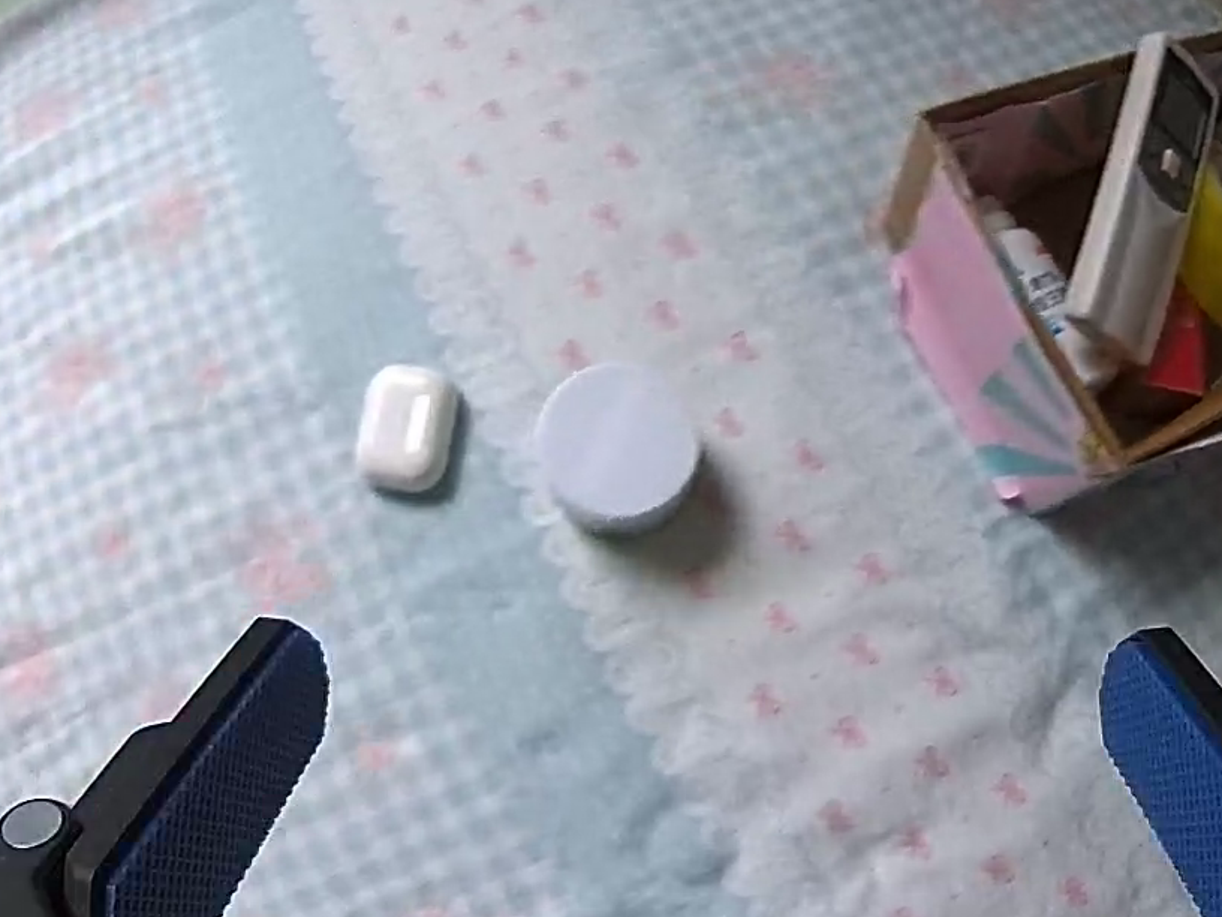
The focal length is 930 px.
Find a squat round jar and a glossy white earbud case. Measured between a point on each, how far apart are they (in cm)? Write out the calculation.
Squat round jar: at (616, 448), depth ~ 38.5 cm
Glossy white earbud case: at (409, 430), depth ~ 40.4 cm
Difference across the image ~ 9.8 cm
Depth difference = 40.4 - 38.5 = 1.9 cm
Straight-line distance = sqrt(difference across the image**2 + depth difference**2) = sqrt(9.8**2 + 1.9**2) = 10.0 cm
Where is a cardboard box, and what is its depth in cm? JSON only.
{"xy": [1032, 439], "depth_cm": 38.8}
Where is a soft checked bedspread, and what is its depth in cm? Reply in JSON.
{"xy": [569, 877], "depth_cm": 34.8}
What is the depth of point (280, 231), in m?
0.45
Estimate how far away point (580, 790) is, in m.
0.36
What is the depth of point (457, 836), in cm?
35.1
